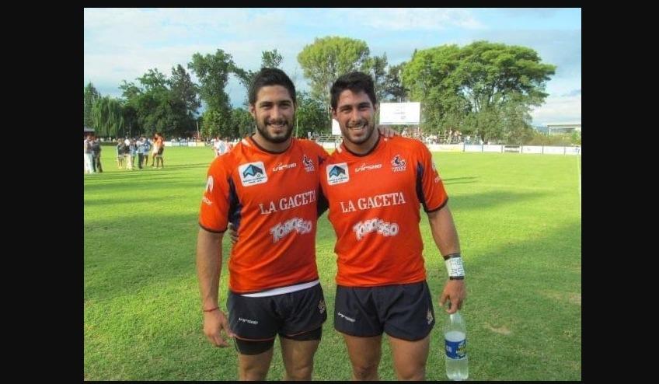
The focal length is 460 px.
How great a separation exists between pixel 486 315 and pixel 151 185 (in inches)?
602

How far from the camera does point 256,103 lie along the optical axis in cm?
317

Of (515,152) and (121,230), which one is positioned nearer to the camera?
(121,230)

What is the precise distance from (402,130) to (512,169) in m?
45.7

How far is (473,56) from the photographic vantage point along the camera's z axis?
64.2 meters

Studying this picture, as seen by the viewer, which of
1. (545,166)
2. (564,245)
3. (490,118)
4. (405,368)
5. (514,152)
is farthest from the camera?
(490,118)

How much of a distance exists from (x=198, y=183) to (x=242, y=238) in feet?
52.2

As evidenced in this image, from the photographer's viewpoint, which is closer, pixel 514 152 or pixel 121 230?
pixel 121 230

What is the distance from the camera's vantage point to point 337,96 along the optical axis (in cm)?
324

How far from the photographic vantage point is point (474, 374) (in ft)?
13.1

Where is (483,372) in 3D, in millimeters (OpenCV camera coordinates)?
(1350, 1581, 4008)

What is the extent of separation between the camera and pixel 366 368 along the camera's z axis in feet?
10.4

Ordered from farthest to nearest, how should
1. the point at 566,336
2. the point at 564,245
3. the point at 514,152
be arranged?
the point at 514,152
the point at 564,245
the point at 566,336

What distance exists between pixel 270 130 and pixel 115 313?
3514 mm

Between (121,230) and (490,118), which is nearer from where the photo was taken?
(121,230)

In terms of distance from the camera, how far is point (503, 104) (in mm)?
61750

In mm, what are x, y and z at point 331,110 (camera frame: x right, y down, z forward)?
(14, -605, 3410)

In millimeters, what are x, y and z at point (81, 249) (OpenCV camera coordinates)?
(-2774, 638, 5117)

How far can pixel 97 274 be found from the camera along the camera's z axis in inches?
263

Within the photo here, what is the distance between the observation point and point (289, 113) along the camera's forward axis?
3170mm

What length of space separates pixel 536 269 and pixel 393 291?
4594mm

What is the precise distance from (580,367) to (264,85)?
3.68 meters

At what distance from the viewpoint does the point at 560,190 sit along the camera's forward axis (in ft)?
52.6
